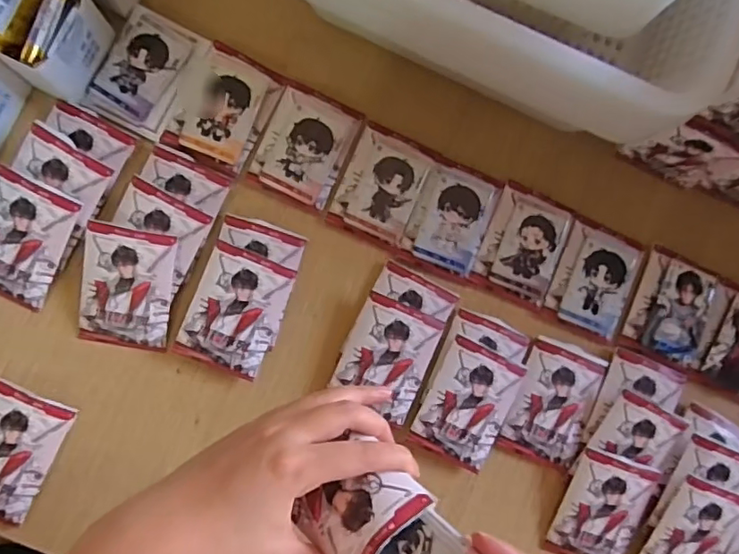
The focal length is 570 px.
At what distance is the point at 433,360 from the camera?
500 millimetres

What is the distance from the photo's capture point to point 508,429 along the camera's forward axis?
50.6cm

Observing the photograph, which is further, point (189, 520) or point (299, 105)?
point (299, 105)

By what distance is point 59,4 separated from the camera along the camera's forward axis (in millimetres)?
441

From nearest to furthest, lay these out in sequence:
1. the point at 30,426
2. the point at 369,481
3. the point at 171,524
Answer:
the point at 171,524 → the point at 369,481 → the point at 30,426

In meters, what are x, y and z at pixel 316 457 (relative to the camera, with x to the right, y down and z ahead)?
(-0.027, 0.095, 0.297)

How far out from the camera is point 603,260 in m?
0.518

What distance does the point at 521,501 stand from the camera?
0.517 m

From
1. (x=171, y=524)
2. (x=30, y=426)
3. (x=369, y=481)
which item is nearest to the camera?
(x=171, y=524)

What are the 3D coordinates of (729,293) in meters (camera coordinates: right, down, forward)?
(0.344, 0.016, 0.533)

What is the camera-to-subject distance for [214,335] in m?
0.487

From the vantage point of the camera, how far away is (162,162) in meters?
0.502

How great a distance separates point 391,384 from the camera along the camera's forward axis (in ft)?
1.620

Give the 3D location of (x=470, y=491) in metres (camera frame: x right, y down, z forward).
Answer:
(0.093, 0.198, 0.517)

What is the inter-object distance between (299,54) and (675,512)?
526mm

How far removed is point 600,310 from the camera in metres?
0.515

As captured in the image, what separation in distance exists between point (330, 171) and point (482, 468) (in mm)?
305

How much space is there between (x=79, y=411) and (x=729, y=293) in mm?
602

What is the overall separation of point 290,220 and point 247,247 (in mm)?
45

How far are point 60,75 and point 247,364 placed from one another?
27.5 centimetres

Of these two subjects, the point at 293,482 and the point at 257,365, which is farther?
the point at 257,365

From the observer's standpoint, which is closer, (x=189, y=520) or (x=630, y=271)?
(x=189, y=520)

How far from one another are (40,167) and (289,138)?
20.5 centimetres
